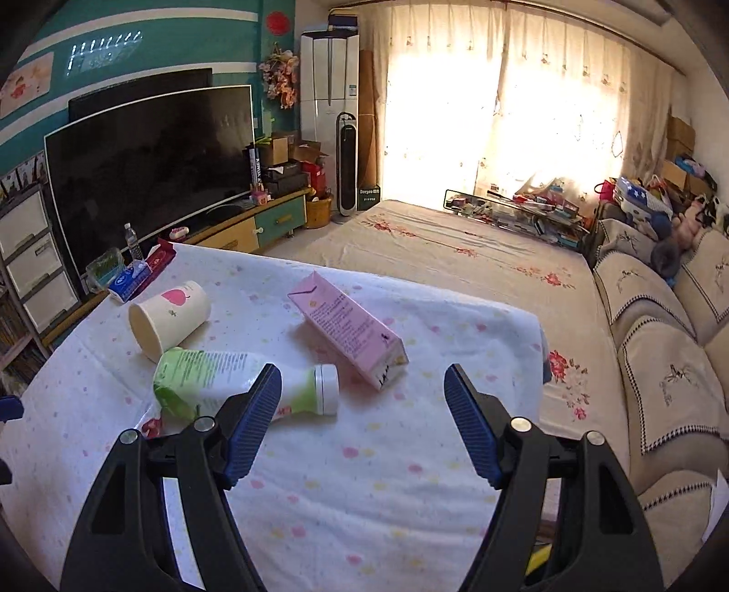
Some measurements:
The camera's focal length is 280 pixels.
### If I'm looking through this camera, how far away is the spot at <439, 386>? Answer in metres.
0.236 metres

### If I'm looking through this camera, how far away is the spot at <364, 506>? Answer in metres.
0.155 metres

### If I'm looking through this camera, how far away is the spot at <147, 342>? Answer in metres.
0.229 metres

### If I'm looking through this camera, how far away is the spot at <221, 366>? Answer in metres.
0.188 metres

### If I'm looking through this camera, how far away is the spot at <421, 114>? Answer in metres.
2.156 metres

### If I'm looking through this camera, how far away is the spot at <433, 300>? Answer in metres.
0.300 metres

